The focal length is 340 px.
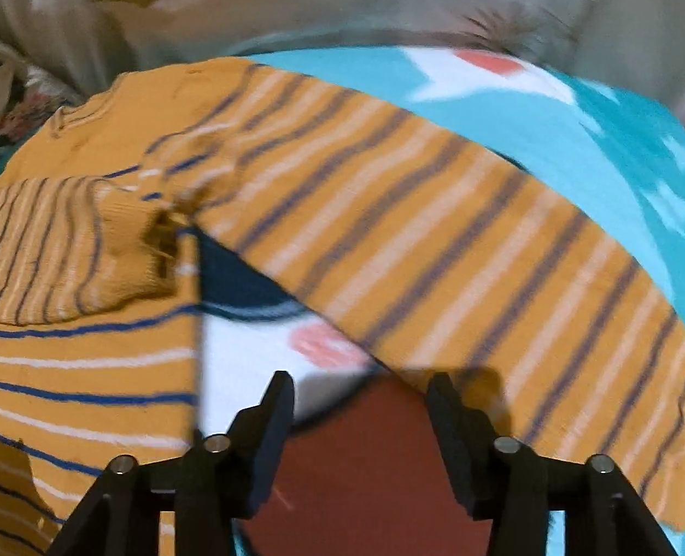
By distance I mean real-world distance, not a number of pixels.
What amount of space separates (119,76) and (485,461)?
1.364 ft

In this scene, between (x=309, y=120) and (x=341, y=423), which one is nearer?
(x=341, y=423)

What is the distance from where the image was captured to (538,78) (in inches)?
8.47

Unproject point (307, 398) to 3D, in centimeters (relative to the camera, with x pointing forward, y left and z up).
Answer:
(14.0, 1.6, -5.3)

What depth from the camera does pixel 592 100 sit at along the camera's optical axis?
21.4 centimetres

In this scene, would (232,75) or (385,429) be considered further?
(232,75)

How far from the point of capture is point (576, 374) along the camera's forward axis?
0.125m

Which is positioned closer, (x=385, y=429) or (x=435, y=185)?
(x=385, y=429)

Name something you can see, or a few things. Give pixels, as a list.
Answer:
- blanket [639, 145]

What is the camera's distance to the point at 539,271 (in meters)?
0.144

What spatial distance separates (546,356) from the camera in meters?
0.130

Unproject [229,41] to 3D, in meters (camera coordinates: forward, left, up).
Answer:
(0.243, 0.107, 0.220)

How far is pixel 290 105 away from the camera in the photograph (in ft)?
0.675

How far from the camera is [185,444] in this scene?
12.6 centimetres

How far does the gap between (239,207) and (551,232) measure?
163 mm

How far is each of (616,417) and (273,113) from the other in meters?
0.271

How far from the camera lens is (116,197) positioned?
151mm

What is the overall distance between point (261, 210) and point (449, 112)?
142mm
